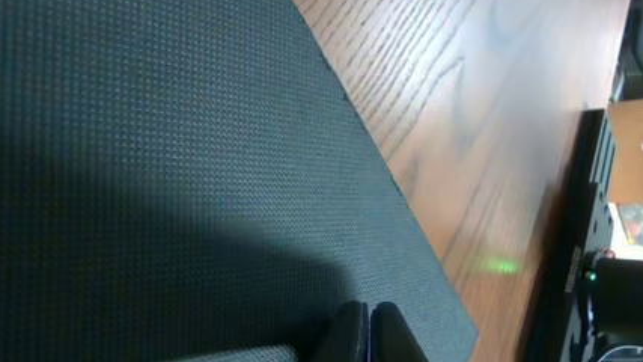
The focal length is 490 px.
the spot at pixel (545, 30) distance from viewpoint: 17in
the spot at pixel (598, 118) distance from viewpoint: 19in
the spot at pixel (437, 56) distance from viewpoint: 11in
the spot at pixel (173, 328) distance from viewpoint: 3in
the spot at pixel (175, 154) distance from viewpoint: 4in
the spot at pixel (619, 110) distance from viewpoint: 124in
